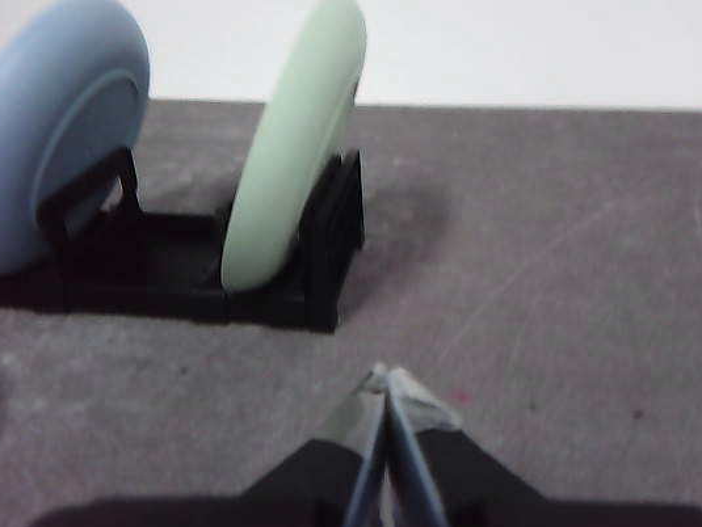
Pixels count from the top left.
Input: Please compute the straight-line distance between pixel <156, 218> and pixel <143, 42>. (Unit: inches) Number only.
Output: 5.2
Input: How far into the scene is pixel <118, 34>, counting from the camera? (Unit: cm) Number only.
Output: 37.1
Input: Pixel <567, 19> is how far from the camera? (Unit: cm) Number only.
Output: 68.3
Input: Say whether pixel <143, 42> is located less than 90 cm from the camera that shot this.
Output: Yes
